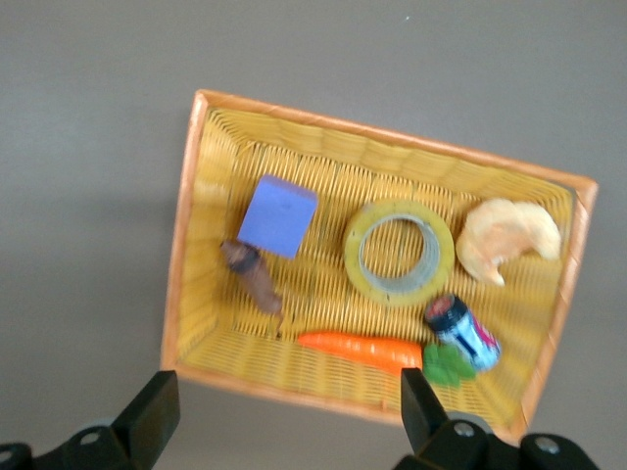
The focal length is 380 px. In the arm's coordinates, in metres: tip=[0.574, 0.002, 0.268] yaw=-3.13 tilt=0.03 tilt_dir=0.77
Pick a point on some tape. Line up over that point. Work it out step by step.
Tape: pixel (400, 211)
Spot straight below the gripper: (309, 256)
Offset right in the image ≈ 0.094 m
Offset up in the image ≈ 0.053 m
Image right, in the arm's axes = (cos(yaw), sin(yaw)) = (cos(-3.13), sin(-3.13)) = (-1.000, -0.012)
Image up, in the arm's axes = (-sin(yaw), cos(yaw)) = (0.012, -1.000)
Move = offset right × image right + offset up × image up = 0.094 × (-1.000, -0.012) + 0.053 × (0.012, -1.000) = (-0.093, -0.054) m
Target = tip + move = (0.574, 0.002) + (-0.093, -0.054) = (0.481, -0.052) m
Length of the move = √((-0.093)² + (-0.054)²) = 0.108 m
Lined up already (within 0.02 m)? 0.108 ≥ 0.02, so no
